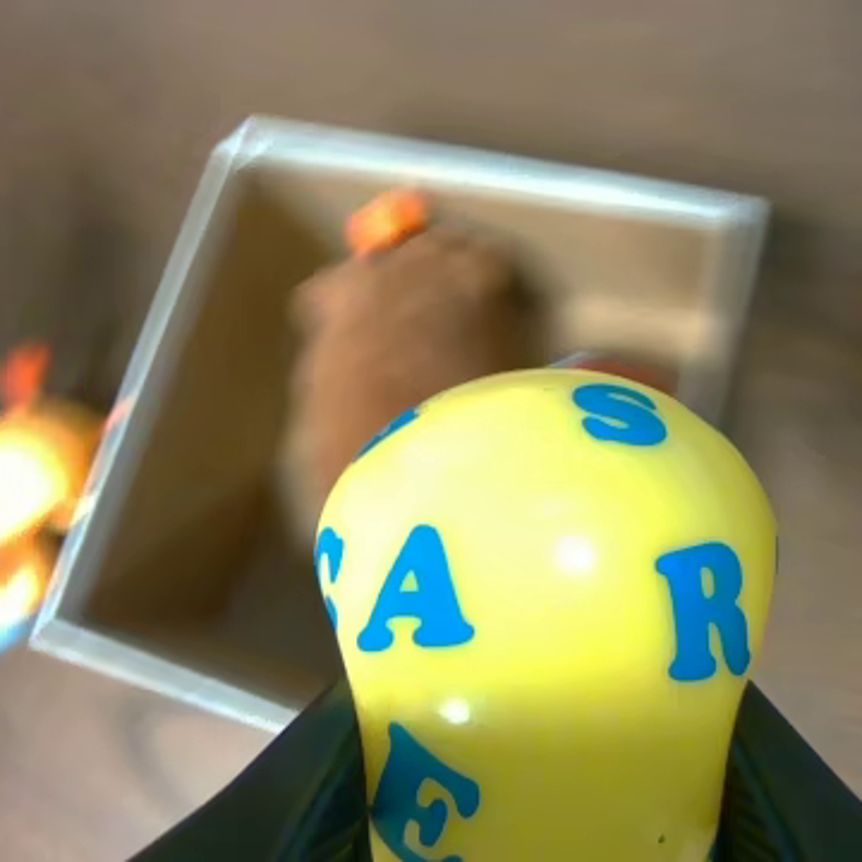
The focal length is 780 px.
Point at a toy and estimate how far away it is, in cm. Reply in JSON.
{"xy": [547, 549], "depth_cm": 6.8}
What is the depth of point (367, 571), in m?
0.073
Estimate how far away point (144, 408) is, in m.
0.253
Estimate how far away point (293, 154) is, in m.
0.267
